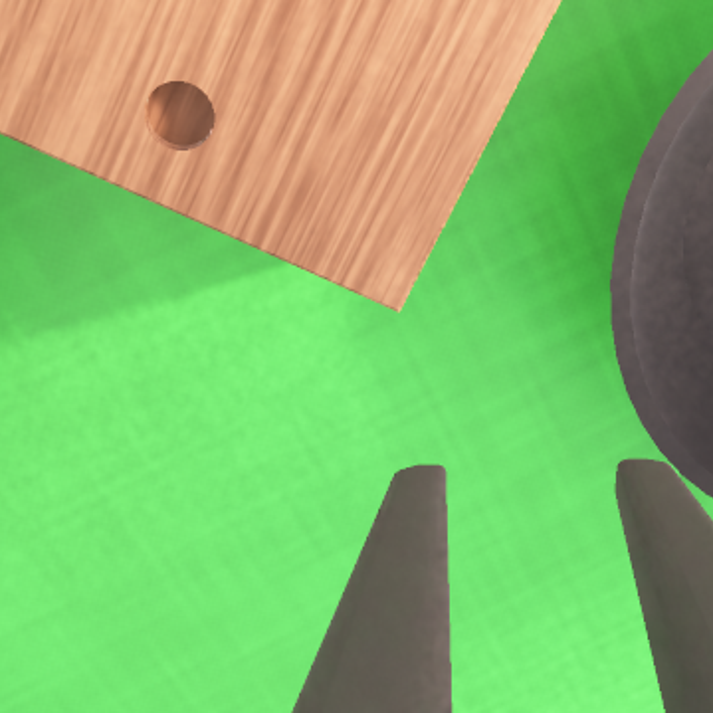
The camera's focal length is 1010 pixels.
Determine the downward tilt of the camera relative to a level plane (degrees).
69 degrees

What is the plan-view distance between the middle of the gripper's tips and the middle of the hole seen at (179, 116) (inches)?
2 inches

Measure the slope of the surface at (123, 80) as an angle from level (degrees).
0 degrees

